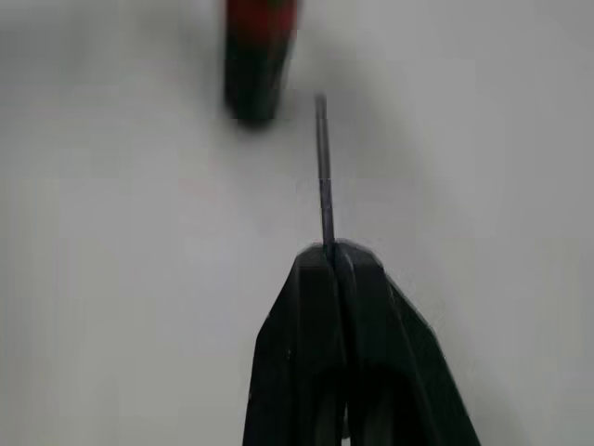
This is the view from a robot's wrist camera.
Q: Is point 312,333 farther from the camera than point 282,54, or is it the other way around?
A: point 282,54
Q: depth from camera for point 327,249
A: ~0.093 metres
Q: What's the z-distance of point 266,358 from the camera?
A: ~0.063 metres
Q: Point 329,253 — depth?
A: ~0.090 metres
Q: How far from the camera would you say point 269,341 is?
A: ~0.066 metres
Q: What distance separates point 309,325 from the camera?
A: ~0.063 metres
